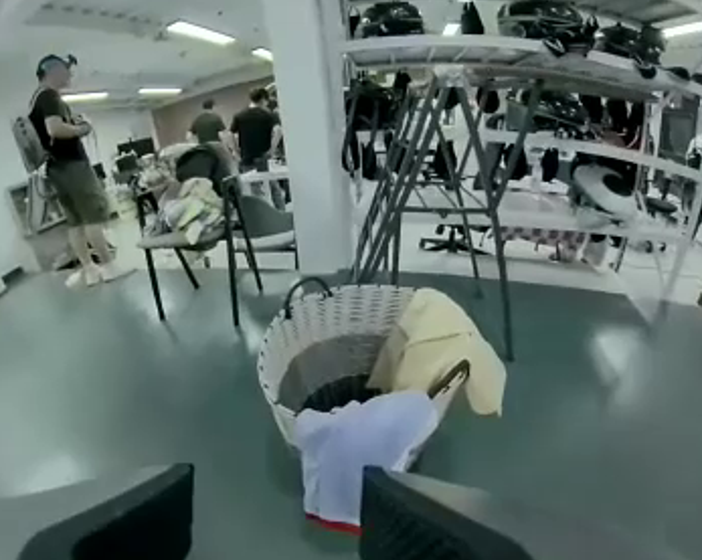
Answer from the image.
sensor-to-spot at (x=53, y=96) distance = 121 cm.
sensor-to-spot at (x=529, y=300) distance = 146 cm.
sensor-to-spot at (x=312, y=532) distance = 56 cm.
sensor-to-spot at (x=302, y=275) distance = 172 cm.
sensor-to-spot at (x=395, y=465) distance = 38 cm.
sensor-to-spot at (x=522, y=324) distance = 128 cm.
